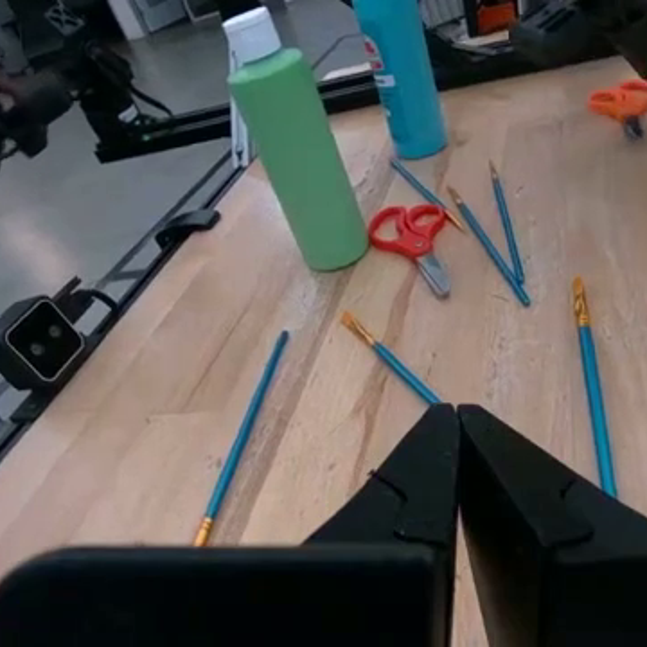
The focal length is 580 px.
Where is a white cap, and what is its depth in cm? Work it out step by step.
Location: (252, 33)
Edges: (230, 44), (274, 27)
Size in pixels = √((274 − 230)² + (44 − 27)²) = 47 px
Physical size ≈ 2.7 cm
Distance = focal length × physical size / size in pixels = 580 × 2.7 / 47 = 33.3 cm
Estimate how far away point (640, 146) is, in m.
0.425
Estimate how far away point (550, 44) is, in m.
0.382
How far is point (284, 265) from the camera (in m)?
0.433
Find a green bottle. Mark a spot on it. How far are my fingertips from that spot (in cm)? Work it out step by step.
Where the fingertips would meet: at (452, 424), depth ≈ 10.9 cm
Green bottle: at (272, 81), depth ≈ 32.9 cm
Ahead = object depth − fingertip depth = 32.9 − 10.9 = 22.0 cm
Right of the fingertips ≈ -8.1 cm
Down from the fingertips ≈ -15.8 cm
Straight-line distance = √(ahead² + right² + down²) = √(22.0² + (-8.1)² + (-15.8)²) = 28.3 cm
